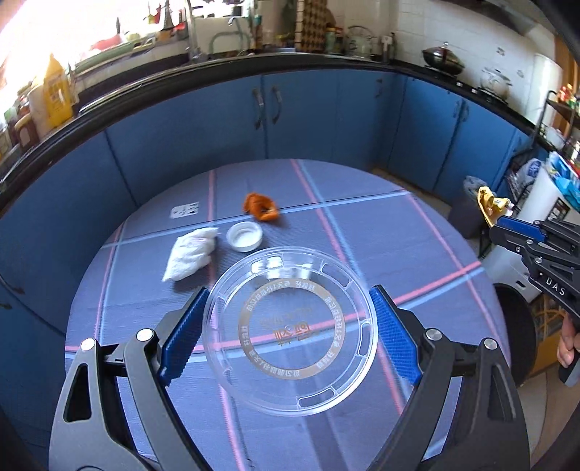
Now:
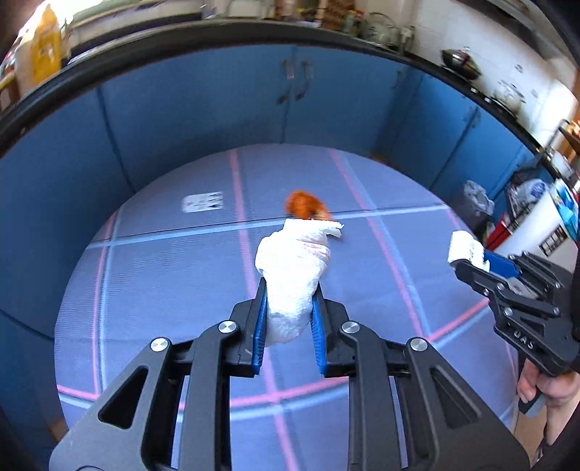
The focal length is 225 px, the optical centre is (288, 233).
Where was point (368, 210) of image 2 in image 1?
[317, 203]
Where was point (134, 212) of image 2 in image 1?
[136, 221]
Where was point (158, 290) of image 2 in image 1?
[148, 270]
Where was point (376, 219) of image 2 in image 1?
[324, 209]
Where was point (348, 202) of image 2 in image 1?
[300, 198]
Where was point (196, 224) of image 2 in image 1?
[179, 225]
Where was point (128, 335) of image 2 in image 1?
[123, 302]
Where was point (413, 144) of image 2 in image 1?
[409, 149]
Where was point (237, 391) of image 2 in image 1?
hidden
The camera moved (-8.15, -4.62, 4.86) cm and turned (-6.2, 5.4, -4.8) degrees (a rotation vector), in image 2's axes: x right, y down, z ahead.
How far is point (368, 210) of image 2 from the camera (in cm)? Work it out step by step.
In image 1: (317, 203)
Lens distortion: small
Without the rotation = (317, 203) rotated by (6.2, -5.4, 4.8) degrees = (299, 180)
Disparity in x = 299 − 368 = -69 px
Pixels from centre = 299 − 288 = 11 px
Depth = (focal length × move right − pixels from centre × move ahead) / disparity = (225 × (-8.15) − 11 × 4.86) / (-69) = (-1833.75 − 53.46) / (-69) = -1887.21 / (-69) = 27.4 cm
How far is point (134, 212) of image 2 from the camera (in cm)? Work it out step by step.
In image 1: (136, 221)
Lens distortion: too large to triangulate
Depth by eye ≈ 21.7 cm
